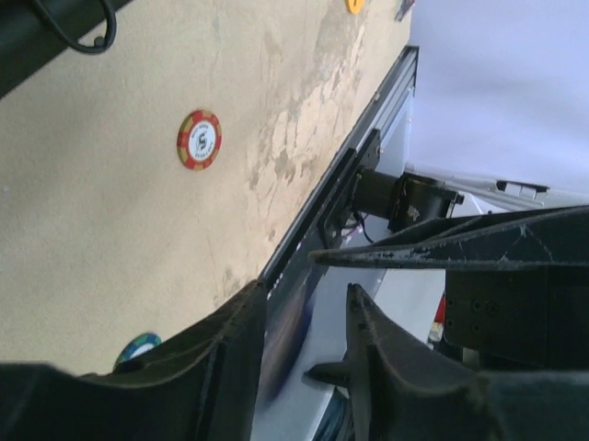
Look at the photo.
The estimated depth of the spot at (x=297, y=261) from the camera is 48 cm.
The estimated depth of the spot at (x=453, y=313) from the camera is 18 cm.
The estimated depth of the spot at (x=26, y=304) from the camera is 20 cm.
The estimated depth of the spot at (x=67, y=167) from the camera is 19 cm.
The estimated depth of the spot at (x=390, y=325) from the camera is 10 cm.
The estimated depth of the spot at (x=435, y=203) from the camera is 48 cm.
